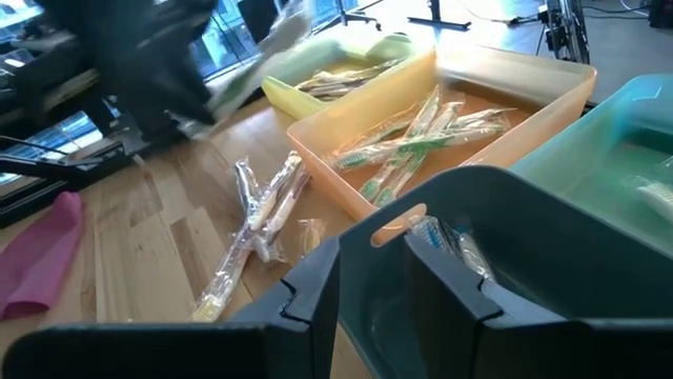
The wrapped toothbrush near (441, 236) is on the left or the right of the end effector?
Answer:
Right, as far as I can tell.
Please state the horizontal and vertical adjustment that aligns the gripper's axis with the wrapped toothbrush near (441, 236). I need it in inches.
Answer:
Shift 2.0in right and 1.9in down.
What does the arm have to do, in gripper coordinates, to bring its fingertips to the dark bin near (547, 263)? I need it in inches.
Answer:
Move the gripper 4.8in right, 2.6in down and 3.6in forward.
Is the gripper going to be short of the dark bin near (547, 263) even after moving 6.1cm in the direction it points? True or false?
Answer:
true
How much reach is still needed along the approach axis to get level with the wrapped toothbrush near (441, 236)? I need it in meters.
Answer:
Approximately 0.095m.
